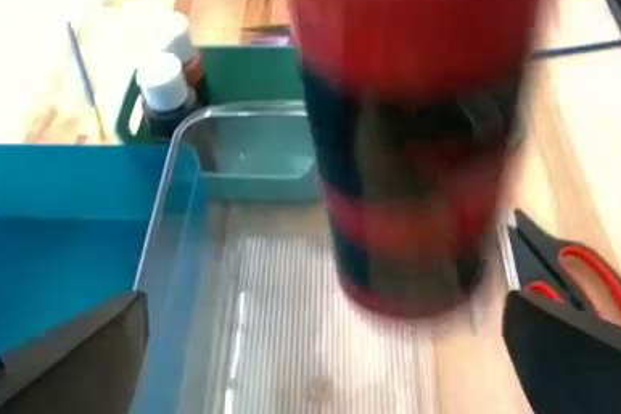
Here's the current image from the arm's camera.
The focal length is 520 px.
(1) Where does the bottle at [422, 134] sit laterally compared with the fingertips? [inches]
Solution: 0.4in to the right
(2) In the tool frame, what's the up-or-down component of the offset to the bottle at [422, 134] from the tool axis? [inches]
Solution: 1.7in up
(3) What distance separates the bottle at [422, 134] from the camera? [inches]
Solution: About 2.8in
